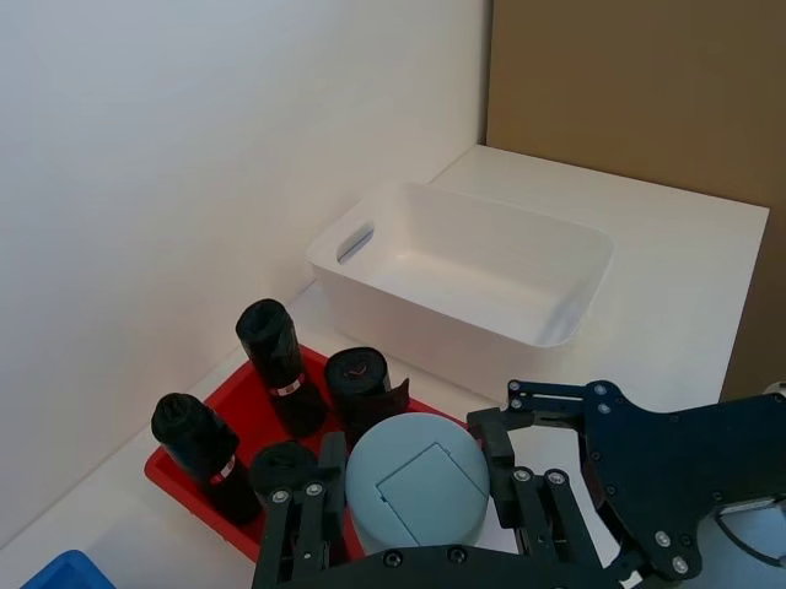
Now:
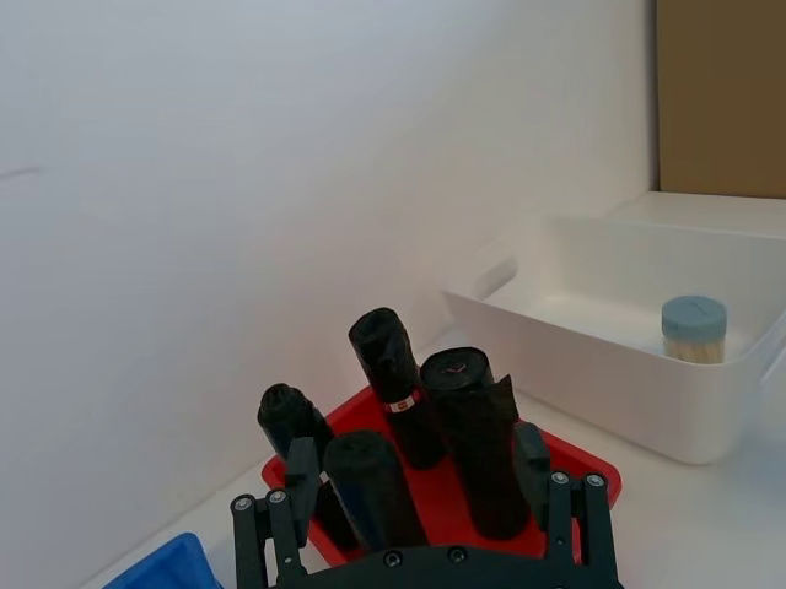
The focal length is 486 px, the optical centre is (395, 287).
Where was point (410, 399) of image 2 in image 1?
[297, 382]
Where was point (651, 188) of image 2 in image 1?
[479, 140]
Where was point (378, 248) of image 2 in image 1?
[241, 216]
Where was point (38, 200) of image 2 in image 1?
out of view
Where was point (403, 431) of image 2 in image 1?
[288, 410]
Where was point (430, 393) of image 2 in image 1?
[335, 396]
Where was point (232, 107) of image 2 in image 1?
[65, 60]
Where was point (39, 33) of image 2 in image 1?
out of view
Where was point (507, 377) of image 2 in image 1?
[406, 380]
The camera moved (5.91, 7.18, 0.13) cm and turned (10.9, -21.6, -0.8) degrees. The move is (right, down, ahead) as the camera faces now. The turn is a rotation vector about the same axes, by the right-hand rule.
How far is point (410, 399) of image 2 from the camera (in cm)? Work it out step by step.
Match in image 1: (297, 382)
Lens distortion: small
With the camera's turn undone = (297, 382) rotated by (-10.9, 21.6, 0.8) degrees = (481, 483)
Shift in y = 483 - 399 = 84 px
Pixels from centre = 483 - 287 = 196 px
Depth = (focal length · move down - pixels from centre · move ahead) / shift = (486 · 7.18 - 196 · 0.13) / 84 = (3489.48 - 25.48) / 84 = 3464 / 84 = 41.2 cm
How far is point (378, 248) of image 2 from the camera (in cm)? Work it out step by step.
Match in image 1: (241, 216)
Lens distortion: small
With the camera's turn undone = (241, 216) rotated by (-10.9, 21.6, 0.8) degrees = (430, 310)
Shift in y = 310 - 248 = 62 px
Pixels from centre = 310 - 287 = 23 px
Depth = (focal length · move down - pixels from centre · move ahead) / shift = (486 · 7.18 - 23 · 0.13) / 62 = (3489.48 - 2.99) / 62 = 3486.49 / 62 = 56.2 cm
